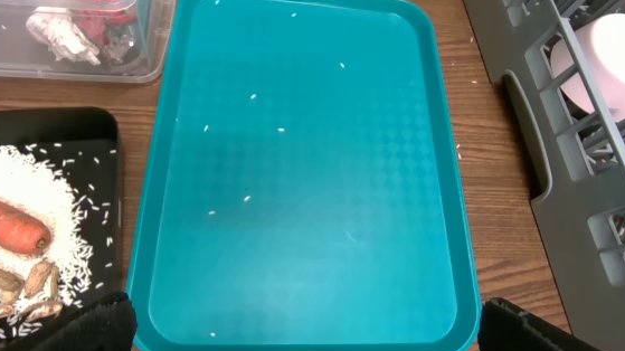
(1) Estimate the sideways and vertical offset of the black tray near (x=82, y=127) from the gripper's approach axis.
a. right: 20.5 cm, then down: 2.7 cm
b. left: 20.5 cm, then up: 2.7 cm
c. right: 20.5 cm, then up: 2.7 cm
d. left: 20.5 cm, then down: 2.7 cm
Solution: d
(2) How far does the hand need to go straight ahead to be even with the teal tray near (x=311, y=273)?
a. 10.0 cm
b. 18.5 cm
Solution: b
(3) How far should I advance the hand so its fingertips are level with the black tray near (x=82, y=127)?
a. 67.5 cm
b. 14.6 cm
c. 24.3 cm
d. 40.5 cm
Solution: c
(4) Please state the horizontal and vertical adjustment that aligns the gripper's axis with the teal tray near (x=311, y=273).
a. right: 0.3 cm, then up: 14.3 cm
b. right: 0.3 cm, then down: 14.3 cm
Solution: b
